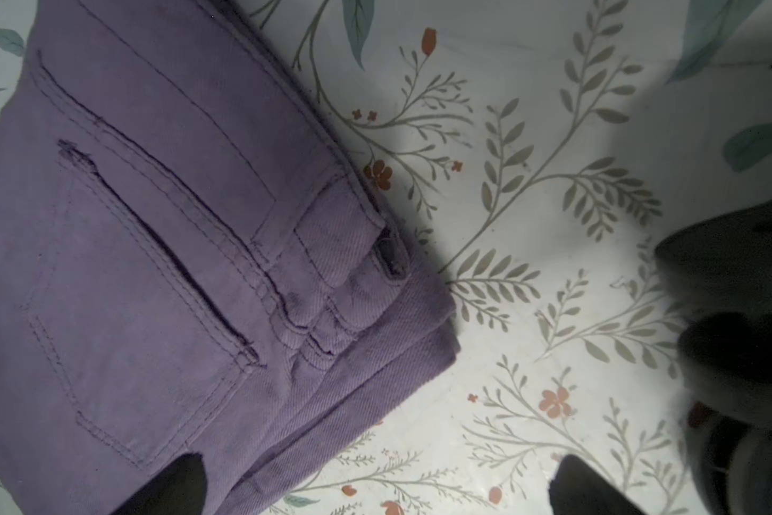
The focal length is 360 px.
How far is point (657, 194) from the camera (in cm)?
12.3
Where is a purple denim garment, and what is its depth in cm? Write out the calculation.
Location: (172, 289)
Edge pixels: (4, 110), (295, 482)
Apparent span = sqrt((295 - 4)^2 + (482 - 110)^2) = 472 px
Actual span: about 22.5 cm
Depth = focal length * actual span / apparent span = 360 * 22.5 / 472 = 17.2 cm
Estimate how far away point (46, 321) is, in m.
0.20
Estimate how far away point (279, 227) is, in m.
0.14
